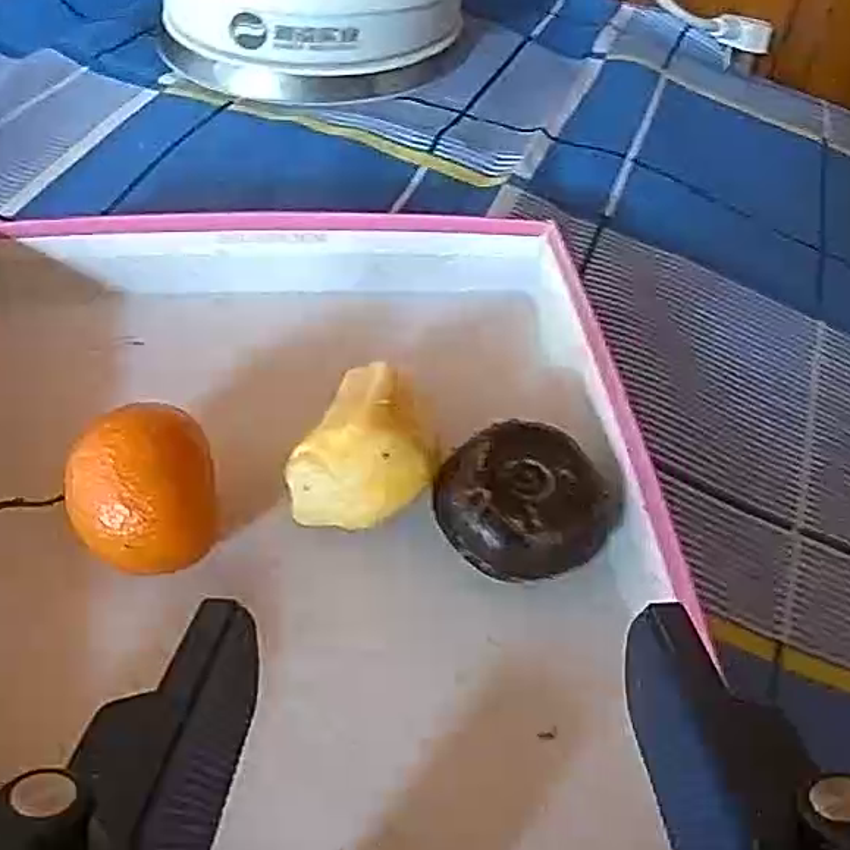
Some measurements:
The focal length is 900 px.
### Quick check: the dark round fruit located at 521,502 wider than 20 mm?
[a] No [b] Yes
b

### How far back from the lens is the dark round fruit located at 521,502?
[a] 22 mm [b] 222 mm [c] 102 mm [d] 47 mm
b

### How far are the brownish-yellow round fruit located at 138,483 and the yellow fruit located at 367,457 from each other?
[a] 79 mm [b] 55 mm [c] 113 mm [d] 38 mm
b

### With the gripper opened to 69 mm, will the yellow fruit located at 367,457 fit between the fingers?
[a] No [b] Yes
b

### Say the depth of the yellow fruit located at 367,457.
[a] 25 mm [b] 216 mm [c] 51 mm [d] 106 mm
b

